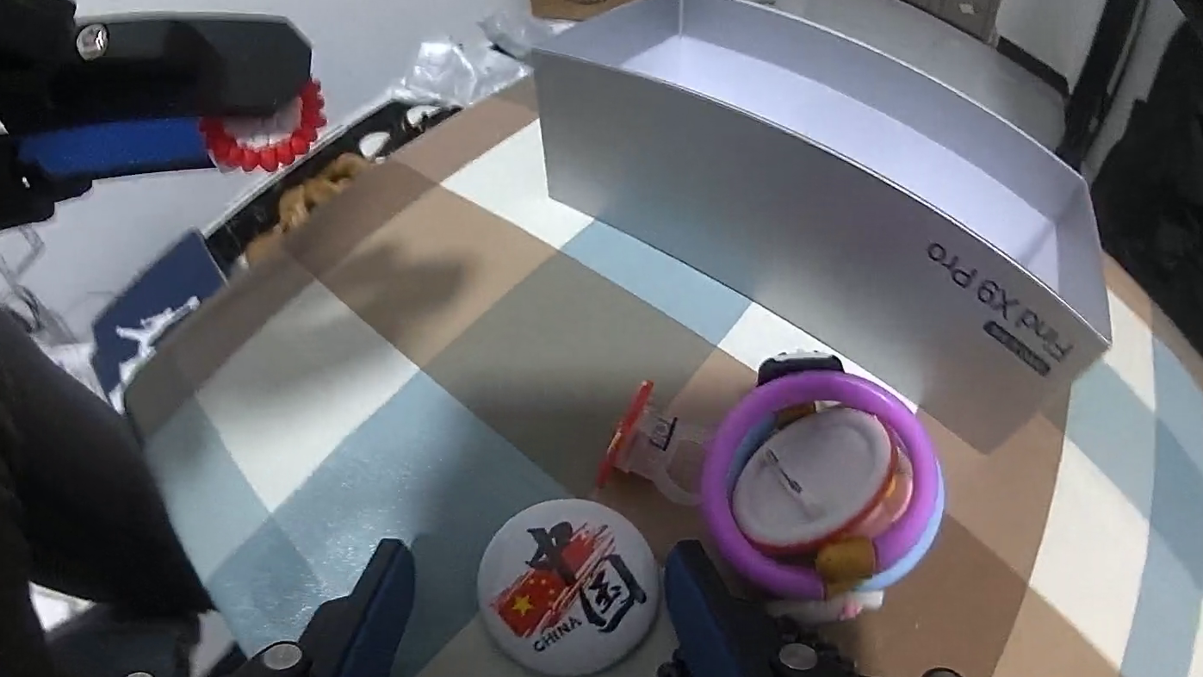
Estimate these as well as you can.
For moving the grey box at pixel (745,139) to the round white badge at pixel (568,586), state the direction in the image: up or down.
Down
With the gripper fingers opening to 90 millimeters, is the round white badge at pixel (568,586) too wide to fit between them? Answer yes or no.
No
